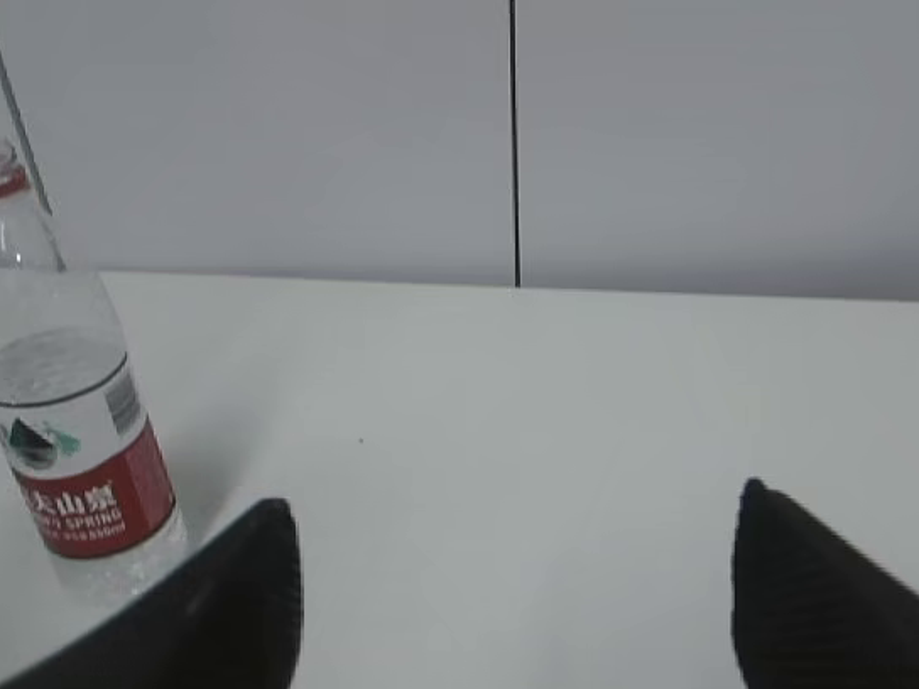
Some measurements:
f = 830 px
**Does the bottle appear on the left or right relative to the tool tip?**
left

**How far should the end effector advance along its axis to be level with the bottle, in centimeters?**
22.4

